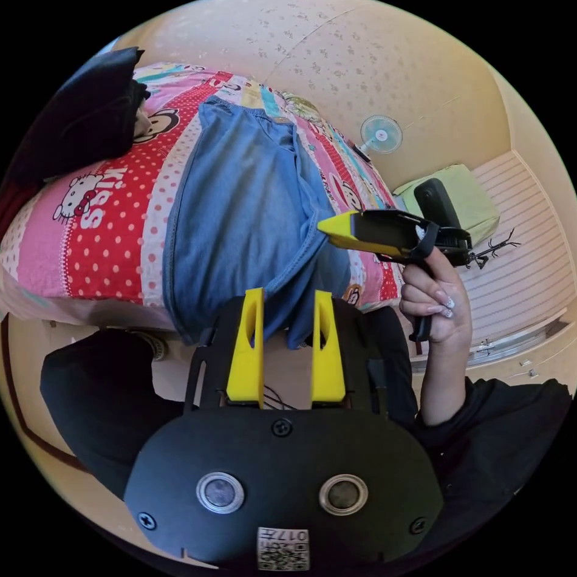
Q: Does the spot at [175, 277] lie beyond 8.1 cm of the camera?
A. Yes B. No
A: A.
